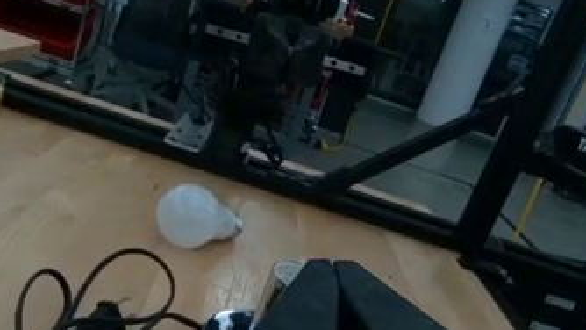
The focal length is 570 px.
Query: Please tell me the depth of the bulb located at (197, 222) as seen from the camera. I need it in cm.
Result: Approx. 52.9 cm
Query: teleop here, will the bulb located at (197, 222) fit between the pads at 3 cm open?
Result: Nope
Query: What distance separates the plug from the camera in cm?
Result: Approx. 36.6 cm
